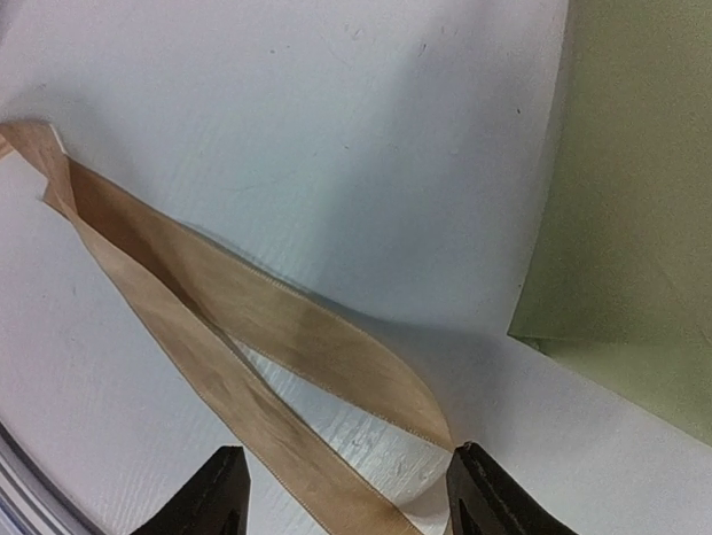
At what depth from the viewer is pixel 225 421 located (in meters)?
0.140

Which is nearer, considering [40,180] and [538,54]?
[538,54]

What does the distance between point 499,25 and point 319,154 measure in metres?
0.078

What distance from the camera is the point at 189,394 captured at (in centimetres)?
14.2

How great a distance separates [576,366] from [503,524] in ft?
0.242

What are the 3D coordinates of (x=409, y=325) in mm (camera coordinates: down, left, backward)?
(19, -17, -125)

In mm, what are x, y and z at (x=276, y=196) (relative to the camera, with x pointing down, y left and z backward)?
(-24, 27, -130)

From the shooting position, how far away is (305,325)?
0.131 m

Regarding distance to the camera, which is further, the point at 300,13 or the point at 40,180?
the point at 40,180

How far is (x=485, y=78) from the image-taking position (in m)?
0.115

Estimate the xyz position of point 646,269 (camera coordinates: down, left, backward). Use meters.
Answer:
(0.000, -0.071, -0.079)

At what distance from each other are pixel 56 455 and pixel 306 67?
241mm

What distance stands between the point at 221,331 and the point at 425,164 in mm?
92

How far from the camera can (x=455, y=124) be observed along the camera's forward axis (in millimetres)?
118

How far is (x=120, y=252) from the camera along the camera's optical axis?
0.144 m

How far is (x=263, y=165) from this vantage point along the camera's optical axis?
0.131 m

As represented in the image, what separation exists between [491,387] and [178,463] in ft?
0.437

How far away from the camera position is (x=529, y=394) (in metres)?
0.119

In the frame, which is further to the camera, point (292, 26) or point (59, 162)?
point (59, 162)

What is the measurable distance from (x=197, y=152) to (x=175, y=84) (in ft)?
0.108

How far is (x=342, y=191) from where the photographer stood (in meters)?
0.126
